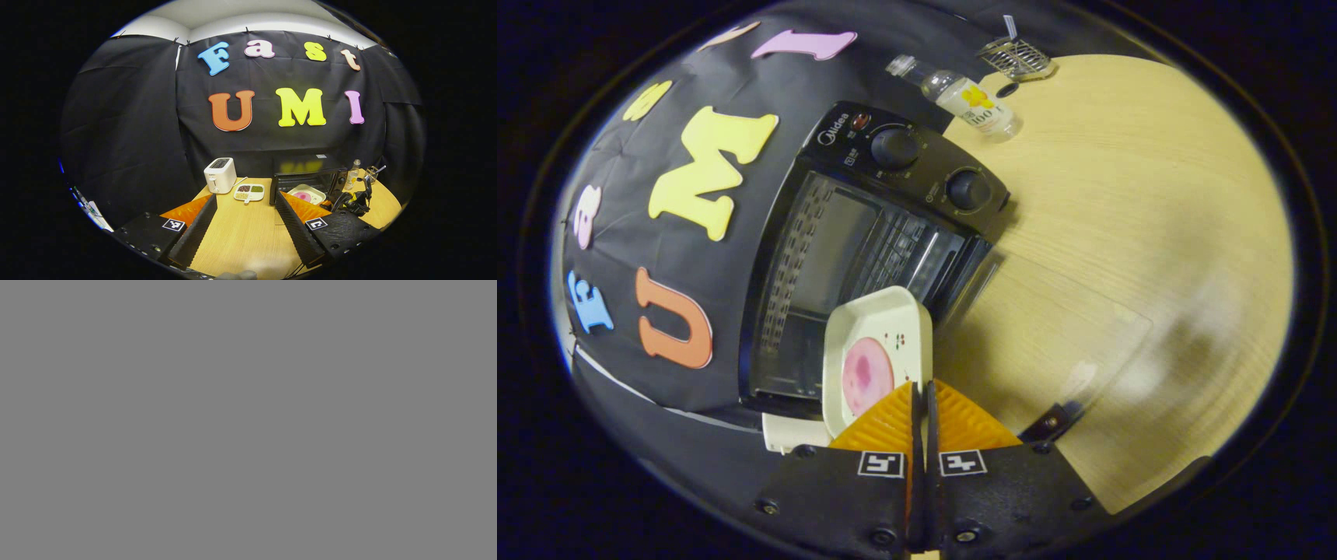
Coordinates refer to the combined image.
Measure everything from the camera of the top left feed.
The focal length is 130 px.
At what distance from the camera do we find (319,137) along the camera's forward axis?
727mm

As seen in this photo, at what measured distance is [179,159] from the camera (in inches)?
29.13

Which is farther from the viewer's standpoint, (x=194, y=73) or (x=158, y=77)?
(x=194, y=73)

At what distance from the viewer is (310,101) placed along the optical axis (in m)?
0.704

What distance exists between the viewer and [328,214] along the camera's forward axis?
0.068m

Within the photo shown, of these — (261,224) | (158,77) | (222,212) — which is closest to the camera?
(261,224)

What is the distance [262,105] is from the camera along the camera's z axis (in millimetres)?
753

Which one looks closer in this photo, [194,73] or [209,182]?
[209,182]

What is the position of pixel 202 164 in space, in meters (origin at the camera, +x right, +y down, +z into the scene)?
(-0.323, 0.175, 0.848)

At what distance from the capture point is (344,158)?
0.714 m

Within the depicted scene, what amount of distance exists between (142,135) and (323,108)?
3.734 ft

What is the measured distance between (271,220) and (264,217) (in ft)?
0.103

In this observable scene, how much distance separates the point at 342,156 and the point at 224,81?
1039mm

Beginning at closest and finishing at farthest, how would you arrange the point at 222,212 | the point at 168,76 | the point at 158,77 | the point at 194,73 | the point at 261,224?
the point at 261,224
the point at 222,212
the point at 158,77
the point at 168,76
the point at 194,73

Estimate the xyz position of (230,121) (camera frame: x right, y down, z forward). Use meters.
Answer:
(-0.113, -0.159, 0.778)

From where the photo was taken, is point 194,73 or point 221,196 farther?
point 194,73

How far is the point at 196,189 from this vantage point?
0.856 m

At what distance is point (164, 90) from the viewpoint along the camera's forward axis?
2.000 ft

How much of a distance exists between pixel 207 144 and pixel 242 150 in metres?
0.245

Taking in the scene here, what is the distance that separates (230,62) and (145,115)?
0.686 m

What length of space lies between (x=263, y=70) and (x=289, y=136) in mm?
534

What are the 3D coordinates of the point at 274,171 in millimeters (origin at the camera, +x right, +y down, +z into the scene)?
(102, 126, 456)

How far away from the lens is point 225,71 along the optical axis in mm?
722
